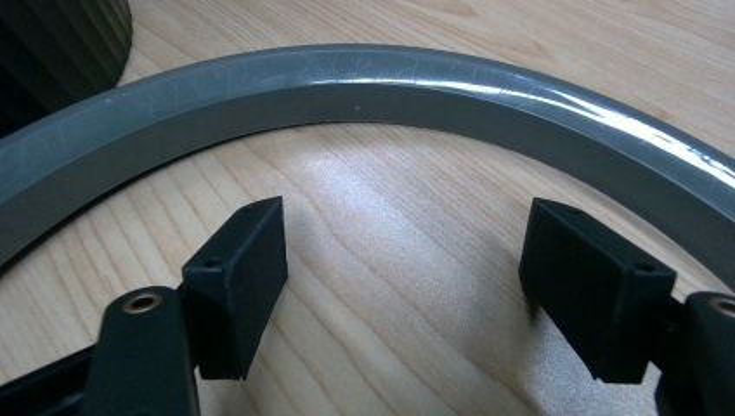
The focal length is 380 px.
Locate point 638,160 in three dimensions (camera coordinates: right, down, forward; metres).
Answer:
(0.075, -0.013, 0.103)

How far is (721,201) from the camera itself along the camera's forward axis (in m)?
0.090

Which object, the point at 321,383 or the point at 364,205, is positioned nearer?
the point at 321,383

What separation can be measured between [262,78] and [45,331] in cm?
9.2

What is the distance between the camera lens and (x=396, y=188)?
12.0 cm

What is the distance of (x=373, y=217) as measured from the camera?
0.377 ft

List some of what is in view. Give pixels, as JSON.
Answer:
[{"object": "grey plastic ring", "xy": [364, 85]}]

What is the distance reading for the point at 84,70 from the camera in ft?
0.415

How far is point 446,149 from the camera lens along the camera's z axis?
0.127 m

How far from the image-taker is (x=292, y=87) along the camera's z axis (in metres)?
0.117

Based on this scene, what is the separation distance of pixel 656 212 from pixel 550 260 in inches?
2.17

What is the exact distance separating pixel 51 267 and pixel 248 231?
0.255ft

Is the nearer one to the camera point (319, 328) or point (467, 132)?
point (319, 328)

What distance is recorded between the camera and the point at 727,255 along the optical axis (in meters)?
0.096

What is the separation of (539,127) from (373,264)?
6.6 centimetres

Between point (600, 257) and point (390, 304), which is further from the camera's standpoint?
point (390, 304)

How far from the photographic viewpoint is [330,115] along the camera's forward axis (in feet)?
0.421

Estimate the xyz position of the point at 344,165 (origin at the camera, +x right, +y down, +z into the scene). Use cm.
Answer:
(-0.7, -1.4, 12.4)
